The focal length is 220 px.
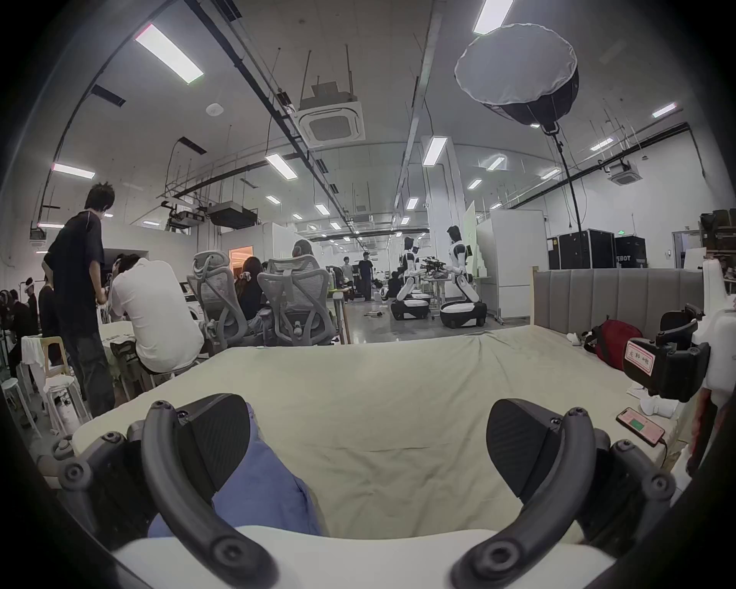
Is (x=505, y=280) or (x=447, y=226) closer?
(x=505, y=280)

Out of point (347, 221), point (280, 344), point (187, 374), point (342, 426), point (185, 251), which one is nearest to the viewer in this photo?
point (342, 426)

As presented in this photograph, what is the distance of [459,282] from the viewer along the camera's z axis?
3.123 meters

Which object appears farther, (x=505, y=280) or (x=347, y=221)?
(x=347, y=221)

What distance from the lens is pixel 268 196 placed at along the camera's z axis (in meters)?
6.879

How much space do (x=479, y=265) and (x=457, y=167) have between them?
384.8cm

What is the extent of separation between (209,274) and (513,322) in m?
3.717

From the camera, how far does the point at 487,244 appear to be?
328.8cm

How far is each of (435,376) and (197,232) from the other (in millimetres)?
8440

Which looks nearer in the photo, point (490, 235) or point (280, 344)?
point (280, 344)

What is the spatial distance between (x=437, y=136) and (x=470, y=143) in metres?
3.385

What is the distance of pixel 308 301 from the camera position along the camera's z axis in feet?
4.951

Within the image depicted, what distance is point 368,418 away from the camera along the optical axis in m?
0.519

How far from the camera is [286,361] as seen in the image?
3.224 ft

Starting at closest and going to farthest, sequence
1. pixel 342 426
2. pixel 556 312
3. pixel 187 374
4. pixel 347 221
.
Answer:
pixel 342 426 → pixel 187 374 → pixel 556 312 → pixel 347 221

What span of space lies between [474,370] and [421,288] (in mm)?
3950

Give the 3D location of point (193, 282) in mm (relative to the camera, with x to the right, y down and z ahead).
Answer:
(-1354, -96, 1337)

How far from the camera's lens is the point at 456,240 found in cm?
309.2

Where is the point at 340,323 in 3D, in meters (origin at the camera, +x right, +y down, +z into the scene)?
(-0.253, 0.254, 1.935)

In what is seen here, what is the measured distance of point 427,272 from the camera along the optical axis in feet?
12.223

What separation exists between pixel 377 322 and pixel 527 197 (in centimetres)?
734.1

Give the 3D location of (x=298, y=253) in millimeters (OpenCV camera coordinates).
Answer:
(-621, -366, 1840)

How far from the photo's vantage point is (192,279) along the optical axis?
1326mm
